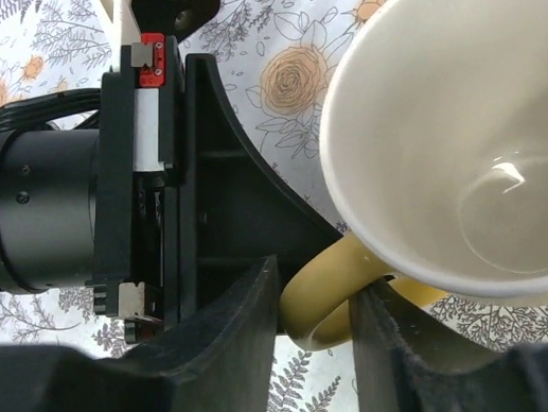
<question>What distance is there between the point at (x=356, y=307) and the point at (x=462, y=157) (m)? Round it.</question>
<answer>around 0.07 m</answer>
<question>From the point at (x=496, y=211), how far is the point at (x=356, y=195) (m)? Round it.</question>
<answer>around 0.08 m</answer>
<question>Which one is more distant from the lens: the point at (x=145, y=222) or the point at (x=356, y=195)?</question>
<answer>the point at (x=145, y=222)</answer>
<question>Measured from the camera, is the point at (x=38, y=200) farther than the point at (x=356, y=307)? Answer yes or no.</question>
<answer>yes</answer>
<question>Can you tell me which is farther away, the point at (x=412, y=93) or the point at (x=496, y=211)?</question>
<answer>the point at (x=496, y=211)</answer>
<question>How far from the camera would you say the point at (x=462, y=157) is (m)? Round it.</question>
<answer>around 0.16 m</answer>
